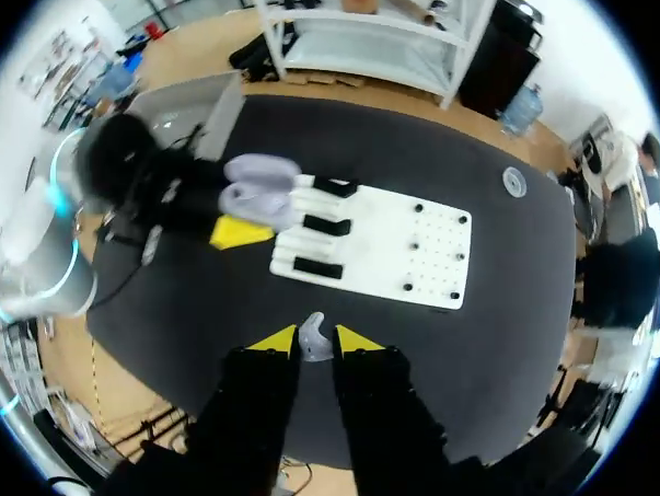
From where the camera sits, does the small round disc located at <514, 184> lie nearer than the case located at <262, 192>? (Y/N) Answer: N
how far past the spot at pixel <183, 159> is the board located at <425, 258>, depth-wise
I need it in cm. Answer: 16.8 cm
Is the spot at pixel <485, 131> less than 200 cm out from the lens? (Y/N) Answer: Y
Between the spot at pixel <444, 315> and the spot at pixel <352, 92>, which is at greater depth? Answer: the spot at pixel <352, 92>
How far does the small round disc located at <514, 184> sit from the case located at <262, 192>, in cm? Answer: 47.5 cm
Tell which is farther away: the spot at pixel <460, 370> or the spot at pixel <403, 104>. Answer: the spot at pixel <403, 104>
